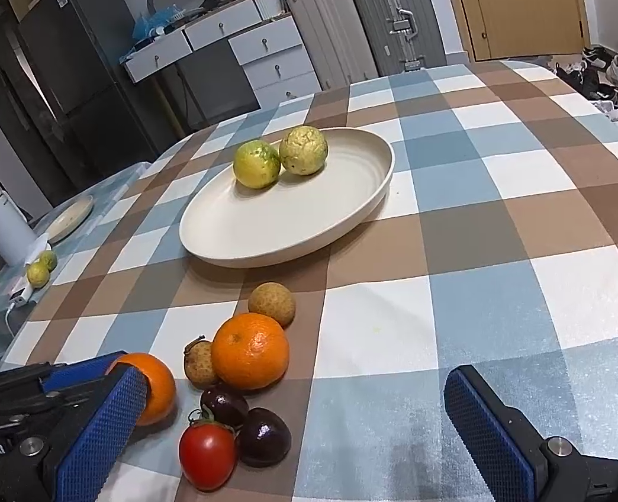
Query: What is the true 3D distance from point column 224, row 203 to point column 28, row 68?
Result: 2762 millimetres.
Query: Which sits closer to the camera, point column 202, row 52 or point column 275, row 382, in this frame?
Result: Point column 275, row 382.
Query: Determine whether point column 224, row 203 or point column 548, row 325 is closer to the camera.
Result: Point column 548, row 325.
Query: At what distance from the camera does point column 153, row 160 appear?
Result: 2206 millimetres.
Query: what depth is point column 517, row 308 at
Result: 177 millimetres.
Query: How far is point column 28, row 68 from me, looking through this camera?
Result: 1815 millimetres.
